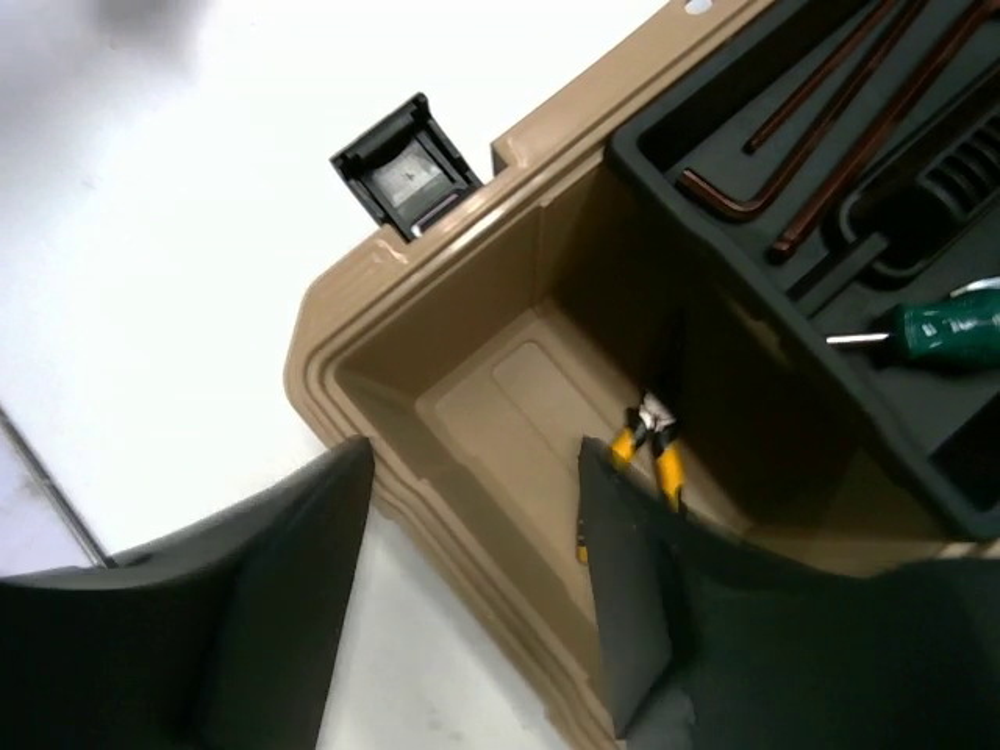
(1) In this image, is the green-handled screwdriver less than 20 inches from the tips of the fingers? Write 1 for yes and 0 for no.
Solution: 1
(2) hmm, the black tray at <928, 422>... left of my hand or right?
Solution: right
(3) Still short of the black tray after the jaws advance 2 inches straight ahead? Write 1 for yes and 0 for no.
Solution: 1
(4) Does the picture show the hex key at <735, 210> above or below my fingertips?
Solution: above
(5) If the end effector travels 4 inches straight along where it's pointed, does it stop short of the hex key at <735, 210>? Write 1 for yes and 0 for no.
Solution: 1
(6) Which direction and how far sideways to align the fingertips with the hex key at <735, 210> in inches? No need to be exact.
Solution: 4 to the right
